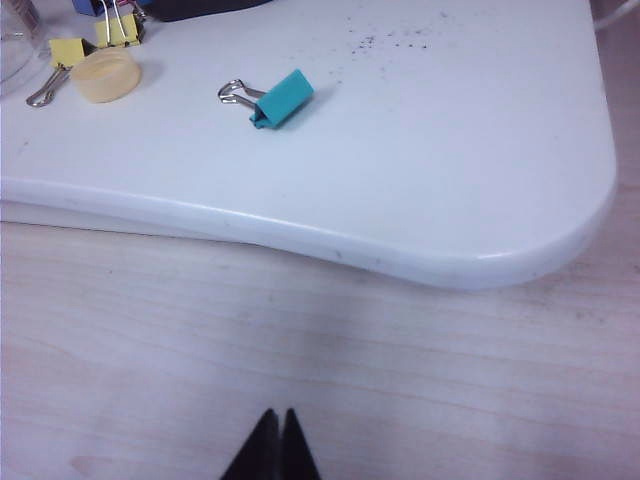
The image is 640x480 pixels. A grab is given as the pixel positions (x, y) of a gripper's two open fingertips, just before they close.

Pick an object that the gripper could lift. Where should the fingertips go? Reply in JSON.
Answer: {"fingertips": [[249, 143], [319, 78]]}

